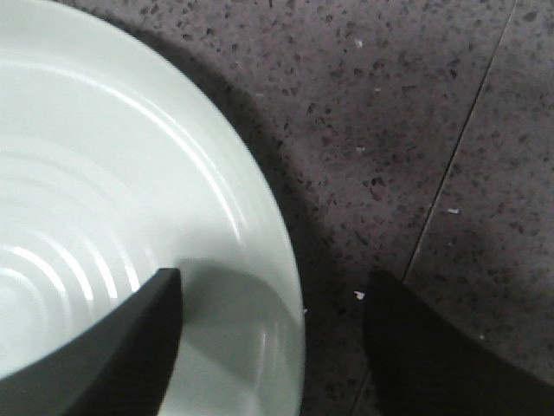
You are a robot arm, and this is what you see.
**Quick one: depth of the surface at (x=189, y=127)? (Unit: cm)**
13.3 cm.

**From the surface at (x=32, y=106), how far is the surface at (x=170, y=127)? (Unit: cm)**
4.4 cm.

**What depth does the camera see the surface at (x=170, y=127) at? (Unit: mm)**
134 mm.

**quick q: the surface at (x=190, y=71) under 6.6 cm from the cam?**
No.

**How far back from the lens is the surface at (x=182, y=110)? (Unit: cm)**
13.2 cm.

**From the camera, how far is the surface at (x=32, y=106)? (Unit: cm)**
13.5 cm.

